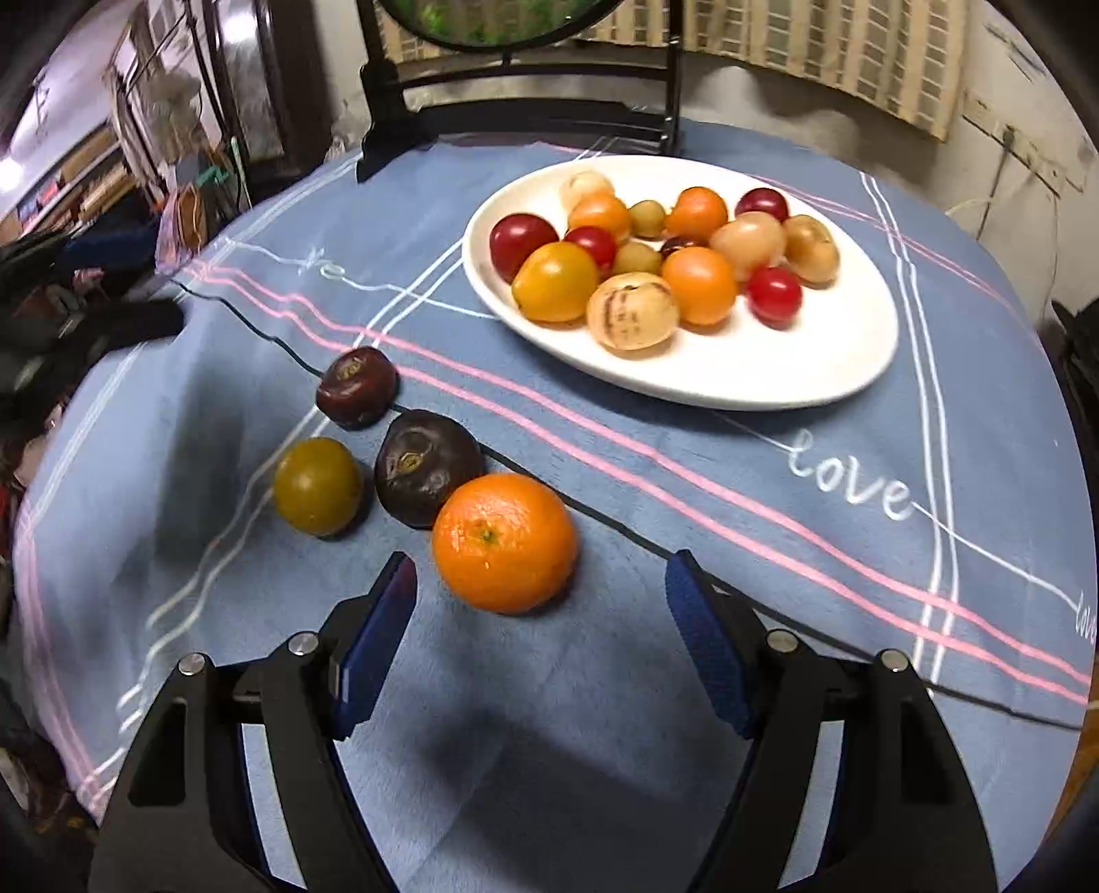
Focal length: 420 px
Q1. If you cut the photo in half but wanted to keep the part of the white plate located at x=841, y=342, which half would you throw away, left or right?
A1. Left

Q2. If someone denied that the red fruit located at x=516, y=237 is nearer the camera than the orange located at x=505, y=547, would they be wrong or right?
A2. Right

